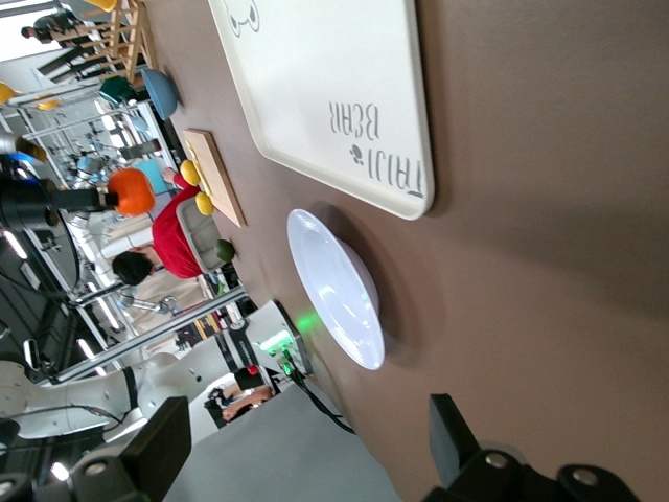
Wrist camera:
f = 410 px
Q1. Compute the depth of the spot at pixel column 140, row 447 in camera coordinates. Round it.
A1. 0.11 m

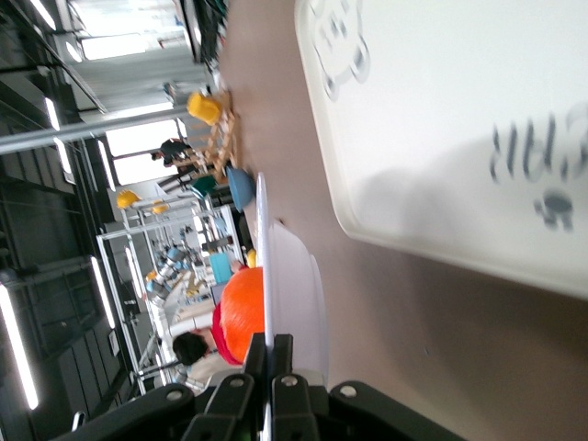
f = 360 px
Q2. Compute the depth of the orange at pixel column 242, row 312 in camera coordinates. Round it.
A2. 0.23 m

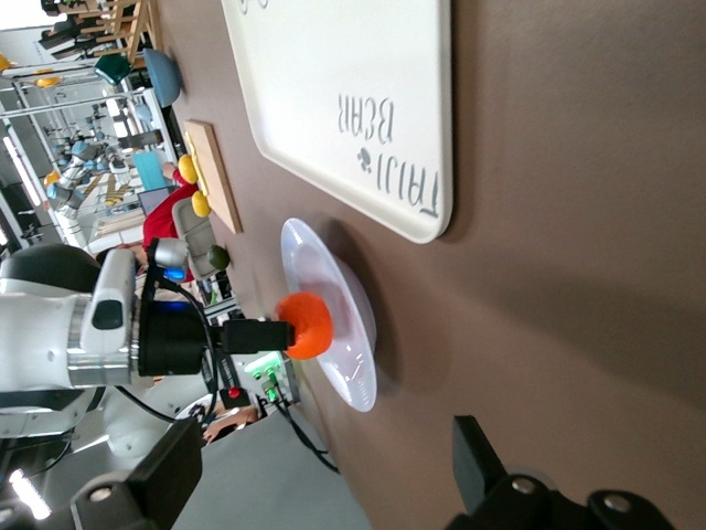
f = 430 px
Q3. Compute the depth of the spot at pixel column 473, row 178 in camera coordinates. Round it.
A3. 0.23 m

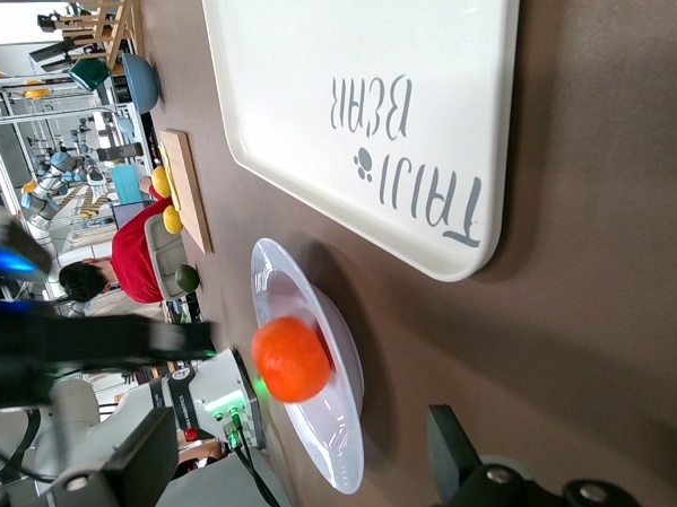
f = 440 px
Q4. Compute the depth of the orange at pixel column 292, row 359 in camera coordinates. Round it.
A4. 0.35 m

